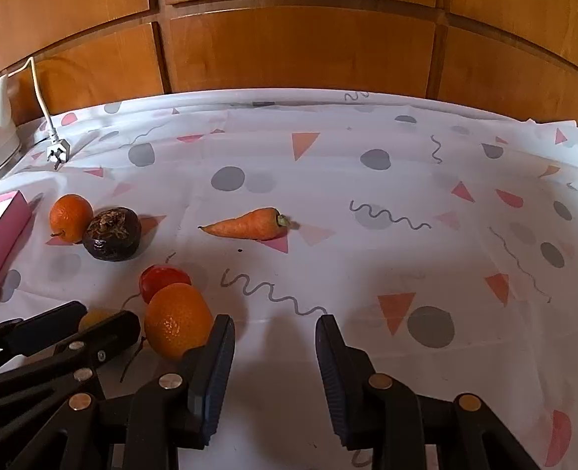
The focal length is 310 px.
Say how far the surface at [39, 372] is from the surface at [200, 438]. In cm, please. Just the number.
6.6
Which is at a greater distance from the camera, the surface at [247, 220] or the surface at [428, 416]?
surface at [247, 220]
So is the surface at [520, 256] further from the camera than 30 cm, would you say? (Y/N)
N.
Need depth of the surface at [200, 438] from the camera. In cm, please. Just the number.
6.1
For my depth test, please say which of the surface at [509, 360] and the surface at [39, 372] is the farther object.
surface at [509, 360]
